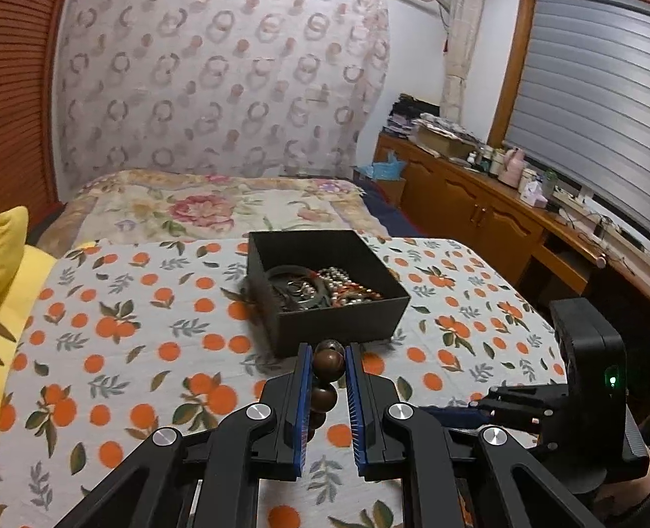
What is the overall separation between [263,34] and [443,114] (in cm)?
139.8

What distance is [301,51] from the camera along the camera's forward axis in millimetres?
1717

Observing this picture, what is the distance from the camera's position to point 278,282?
34.6 cm

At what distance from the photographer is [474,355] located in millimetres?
308

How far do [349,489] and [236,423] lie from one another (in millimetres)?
156

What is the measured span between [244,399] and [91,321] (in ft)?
0.580

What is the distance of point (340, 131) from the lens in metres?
2.133

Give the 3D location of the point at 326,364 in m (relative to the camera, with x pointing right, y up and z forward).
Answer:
(0.001, -0.038, 0.113)

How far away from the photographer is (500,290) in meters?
0.444

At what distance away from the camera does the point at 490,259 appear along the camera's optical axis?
1.446m

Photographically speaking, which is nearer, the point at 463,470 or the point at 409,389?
the point at 463,470

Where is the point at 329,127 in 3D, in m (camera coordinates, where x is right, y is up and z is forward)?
(0.034, 1.005, 2.094)

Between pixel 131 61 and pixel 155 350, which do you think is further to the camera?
pixel 131 61

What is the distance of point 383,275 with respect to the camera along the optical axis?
1.042 feet

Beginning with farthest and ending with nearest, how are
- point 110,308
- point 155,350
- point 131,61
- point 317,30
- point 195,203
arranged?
1. point 317,30
2. point 131,61
3. point 195,203
4. point 110,308
5. point 155,350

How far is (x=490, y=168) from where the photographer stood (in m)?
1.723

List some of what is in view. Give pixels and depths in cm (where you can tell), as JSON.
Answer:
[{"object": "wooden cabinet", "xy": [480, 206], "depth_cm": 149.3}, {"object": "black jewelry box", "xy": [330, 321], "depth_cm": 25.4}, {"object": "brown wooden bead bracelet", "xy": [328, 365]}]

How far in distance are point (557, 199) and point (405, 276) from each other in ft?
5.326
